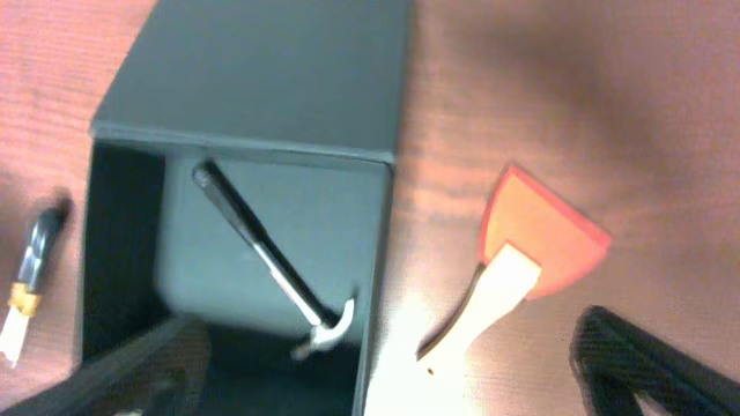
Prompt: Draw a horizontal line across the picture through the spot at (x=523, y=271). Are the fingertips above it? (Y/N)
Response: N.

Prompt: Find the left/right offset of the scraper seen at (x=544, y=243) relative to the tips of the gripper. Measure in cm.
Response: 14.0 cm to the right.

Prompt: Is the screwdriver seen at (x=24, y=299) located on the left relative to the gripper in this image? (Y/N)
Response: Y.

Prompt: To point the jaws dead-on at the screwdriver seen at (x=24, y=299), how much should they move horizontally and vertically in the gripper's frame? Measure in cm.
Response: 29.5 cm to the left, 13.5 cm down.

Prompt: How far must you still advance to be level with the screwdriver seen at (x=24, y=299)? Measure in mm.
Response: 183 mm.

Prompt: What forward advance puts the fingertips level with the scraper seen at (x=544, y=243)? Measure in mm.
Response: 189 mm.

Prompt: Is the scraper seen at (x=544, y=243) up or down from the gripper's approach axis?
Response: Down.

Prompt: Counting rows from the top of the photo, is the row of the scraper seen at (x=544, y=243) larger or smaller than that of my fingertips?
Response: Smaller.

